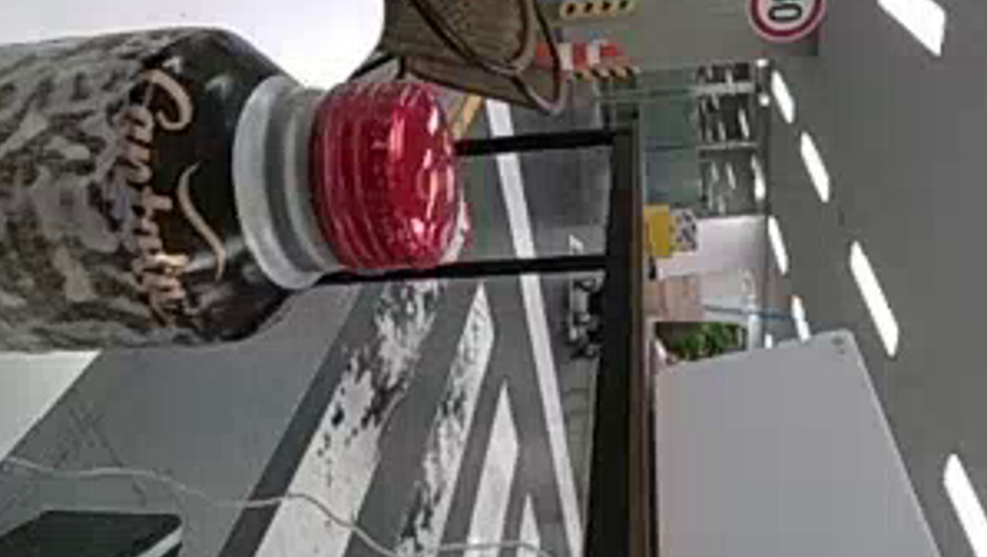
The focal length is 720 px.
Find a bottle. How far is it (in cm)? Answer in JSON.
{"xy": [167, 184], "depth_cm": 12.3}
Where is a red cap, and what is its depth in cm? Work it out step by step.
Position in the image: (385, 184)
Opposite edges: (385, 84), (385, 266)
Span in pixels = 266 - 84 = 182 px
True span ≈ 3.6 cm
Depth = focal length · true span / span in pixels = 720 · 3.6 / 182 = 14.2 cm
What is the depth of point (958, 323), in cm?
433.1
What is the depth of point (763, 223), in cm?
1097.8
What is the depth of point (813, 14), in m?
4.329
